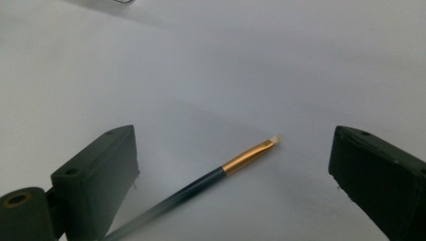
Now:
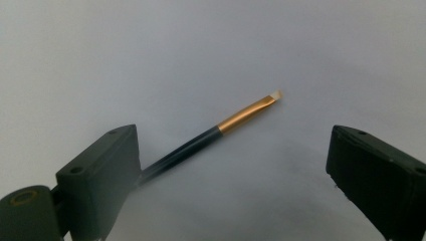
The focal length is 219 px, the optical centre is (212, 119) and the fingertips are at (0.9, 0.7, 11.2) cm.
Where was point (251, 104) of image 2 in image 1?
[252, 148]
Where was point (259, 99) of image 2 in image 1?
[259, 143]
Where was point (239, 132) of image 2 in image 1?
[242, 173]
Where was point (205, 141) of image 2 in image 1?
[210, 180]
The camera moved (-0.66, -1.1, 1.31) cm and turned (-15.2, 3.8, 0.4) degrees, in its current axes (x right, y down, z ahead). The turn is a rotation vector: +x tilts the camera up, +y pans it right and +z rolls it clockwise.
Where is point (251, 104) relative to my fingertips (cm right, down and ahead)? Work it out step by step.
Same point in image 1: (252, 148)
Lens distortion: small
Corrected for the turn = (252, 148) rotated by (15.2, -3.8, -0.4) degrees = (237, 89)
Parallax in y = 89 - 104 = -15 px
Pixels from centre = 89 - 119 = -30 px
Depth = (focal length * move down - pixels from centre * move ahead) / parallax = (219 * (-1.1) - (-30) * 1.31) / (-15) = (-240.9 - (-39.3)) / (-15) = -201.6 / (-15) = 13.4 cm
Right of the camera = (x - centre x) * depth / focal length = (251 - 212) * 13.4 / 219 = 2.4 cm
Down from the camera = (y - centre y) * depth / focal length = (104 - 119) * 13.4 / 219 = -0.9 cm
From the fingertips = (right, down, depth) - fingertips = (2.4, -0.9, 13.4) - (0.9, 0.7, 11.2) = (1.5, -1.6, 2.2) cm
Would closing now pinch that exact spot? no
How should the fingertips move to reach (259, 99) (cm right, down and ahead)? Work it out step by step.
Same point in image 1: (259, 143)
Lens distortion: small
Corrected for the turn = (259, 143) rotated by (15.2, -3.8, -0.4) degrees = (244, 84)
Parallax in x = 244 - 259 = -15 px
Pixels from centre = 244 - 212 = 32 px
Depth = (focal length * move right - pixels from centre * move ahead) / parallax = (219 * (-0.66) - 32 * 1.31) / (-15) = (-144.54 - 41.92) / (-15) = -186.46 / (-15) = 12.4 cm
Right of the camera = (x - centre x) * depth / focal length = (259 - 212) * 12.4 / 219 = 2.7 cm
Down from the camera = (y - centre y) * depth / focal length = (99 - 119) * 12.4 / 219 = -1.1 cm
From the fingertips = (right, down, depth) - fingertips = (2.7, -1.1, 12.4) - (0.9, 0.7, 11.2) = (1.8, -1.8, 1.2) cm
Would closing now pinch that exact spot? no
